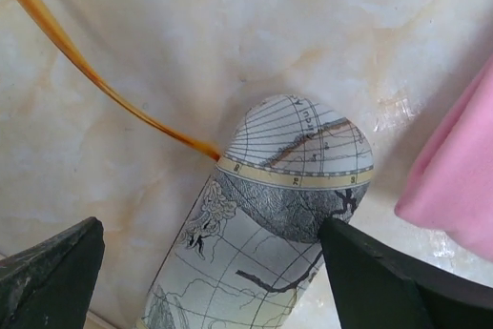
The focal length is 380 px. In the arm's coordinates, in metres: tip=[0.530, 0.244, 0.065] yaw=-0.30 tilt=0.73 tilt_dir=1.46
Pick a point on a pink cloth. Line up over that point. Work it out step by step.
Pink cloth: at (466, 190)
Going straight down, the gripper lands at: (215, 223)
Error right in the image ≈ 0.097 m
Error up in the image ≈ 0.015 m
Image right, in the arm's axes = (cos(yaw), sin(yaw)) = (cos(-0.30), sin(-0.30)) = (0.955, -0.296)
Image up, in the arm's axes = (-sin(yaw), cos(yaw)) = (0.296, 0.955)
Move = error right × image right + error up × image up = 0.097 × (0.955, -0.296) + 0.015 × (0.296, 0.955) = (0.097, -0.014) m
Target = tip + move = (0.530, 0.244) + (0.097, -0.014) = (0.627, 0.230) m
Distance to move = √(0.097² + (-0.014)²) = 0.098 m
Lined up already (within 0.02 m)? 0.098 ≥ 0.02, so no
